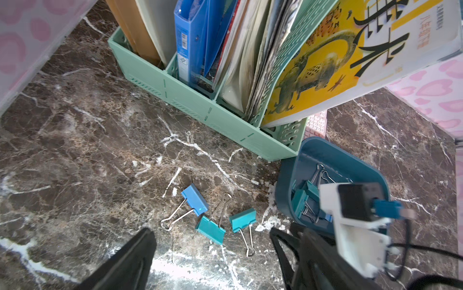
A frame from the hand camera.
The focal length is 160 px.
> The teal binder clip near (211, 230) within 11in of the fingers' ends?
[A] Yes
[B] No
A
> In which direction and by how much should the end effector translate sideways to align with the blue clip near (195, 199)?
[A] 2.1in left
[B] 2.1in right
A
> If the hand keeps moving straight where it points, how far until the fingertips are level with the blue clip near (195, 199)?
[A] 12.1in
[B] 6.0in
B
